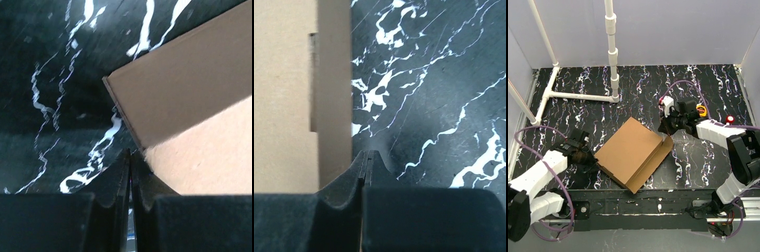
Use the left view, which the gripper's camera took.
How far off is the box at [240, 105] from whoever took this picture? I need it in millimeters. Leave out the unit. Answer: 95
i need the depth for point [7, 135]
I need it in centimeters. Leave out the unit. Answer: 13.8
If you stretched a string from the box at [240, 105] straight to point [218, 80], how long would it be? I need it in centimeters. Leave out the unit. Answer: 1.6
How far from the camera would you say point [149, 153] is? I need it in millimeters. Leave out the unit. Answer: 96
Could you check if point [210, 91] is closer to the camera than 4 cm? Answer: No
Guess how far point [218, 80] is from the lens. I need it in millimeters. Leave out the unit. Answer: 103
